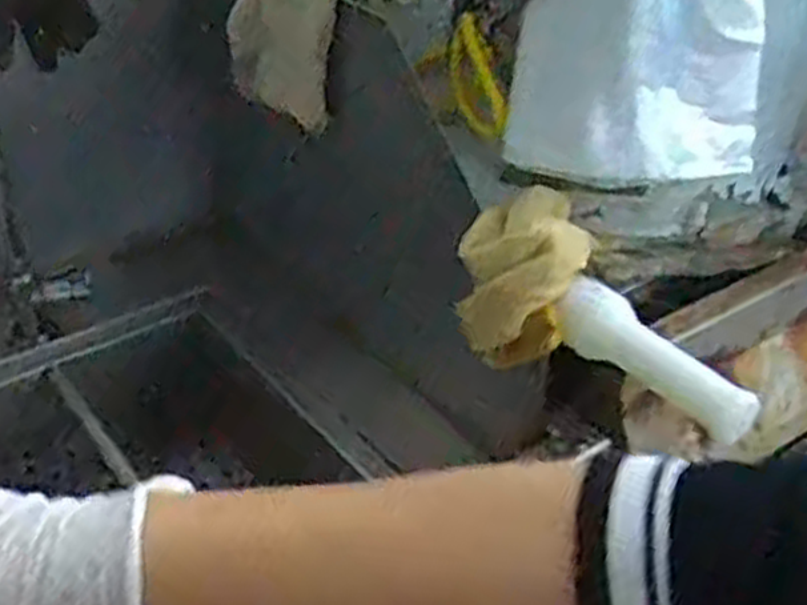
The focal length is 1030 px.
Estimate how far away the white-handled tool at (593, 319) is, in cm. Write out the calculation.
Edge pixels: (492, 205), (725, 446)
Real size across the view ≈ 24.6 cm
Apparent size = √((725 − 492)² + (446 − 205)²) = 335 px
Distance = focal length × real size ÷ apparent size = 1030 × 24.6 ÷ 335 = 75.6 cm
